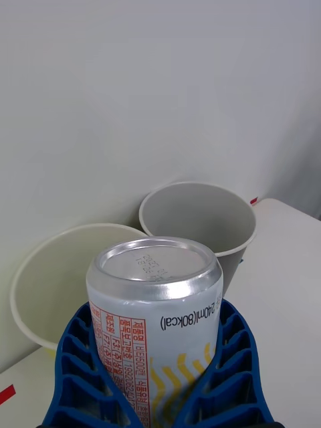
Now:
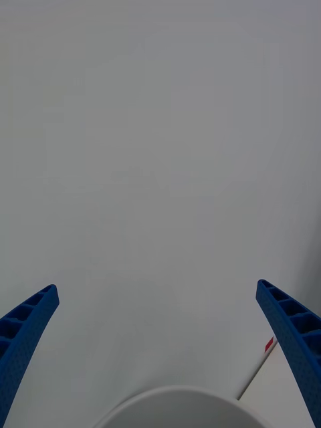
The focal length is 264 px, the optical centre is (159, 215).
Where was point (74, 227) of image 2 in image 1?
[165, 78]
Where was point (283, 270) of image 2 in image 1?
[274, 150]
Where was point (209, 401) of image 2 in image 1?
[211, 192]
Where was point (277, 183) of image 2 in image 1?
[284, 79]
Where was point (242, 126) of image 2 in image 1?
[266, 29]
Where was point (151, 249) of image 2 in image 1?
[195, 103]
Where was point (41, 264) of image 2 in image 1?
[150, 94]
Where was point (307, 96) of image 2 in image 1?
out of view
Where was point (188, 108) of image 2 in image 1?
[232, 13]
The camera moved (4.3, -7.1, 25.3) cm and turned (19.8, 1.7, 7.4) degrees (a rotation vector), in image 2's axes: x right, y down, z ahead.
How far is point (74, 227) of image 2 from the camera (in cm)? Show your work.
In image 1: (165, 78)
Lens distortion: small
Corrected for the turn = (165, 78) rotated by (-19.8, -1.7, -7.4) degrees = (147, 180)
Disparity in x = 147 - 74 = 73 px
Pixels from centre = 147 - 159 = -12 px
Depth = (focal length * move right - pixels from centre * move ahead) / disparity = (264 * 4.3 - (-12) * 25.3) / 73 = (1135.2 - (-303.6)) / 73 = 1438.8 / 73 = 19.7 cm
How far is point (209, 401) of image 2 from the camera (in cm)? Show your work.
In image 1: (211, 192)
Lens distortion: small
Corrected for the turn = (211, 192) rotated by (-19.8, -1.7, -7.4) degrees = (207, 278)
Disparity in y = 278 - 401 = -123 px
Pixels from centre = 278 - 215 = 63 px
Depth = (focal length * move down - pixels from centre * move ahead) / disparity = (264 * (-7.1) - 63 * 25.3) / (-123) = (-1874.4 - 1593.9) / (-123) = -3468.3 / (-123) = 28.2 cm
